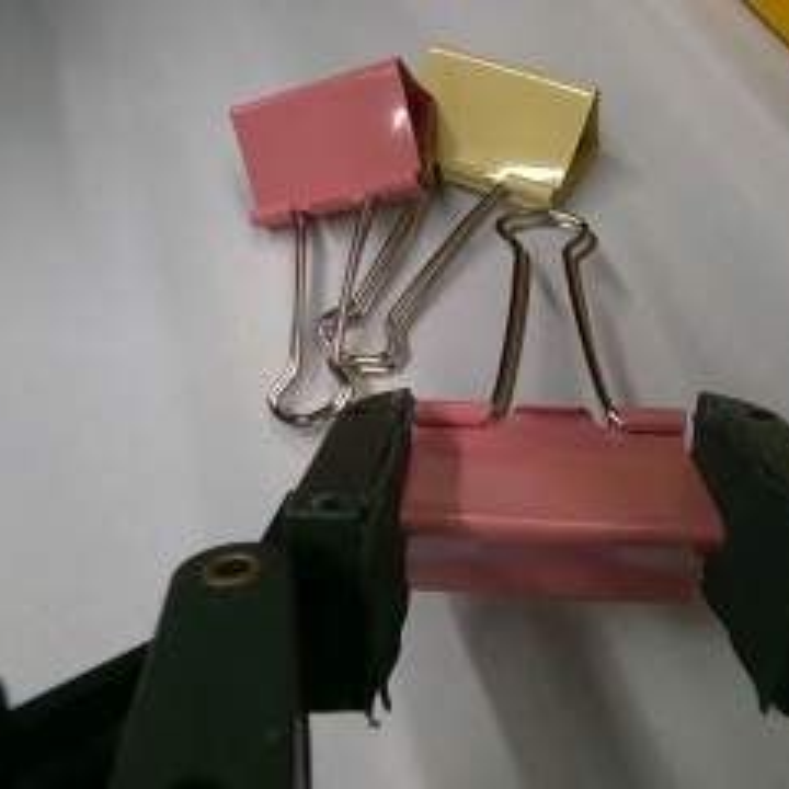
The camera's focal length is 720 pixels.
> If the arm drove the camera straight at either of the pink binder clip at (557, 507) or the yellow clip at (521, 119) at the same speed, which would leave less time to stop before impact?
The pink binder clip
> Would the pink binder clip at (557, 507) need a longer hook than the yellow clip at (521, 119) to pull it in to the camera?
No
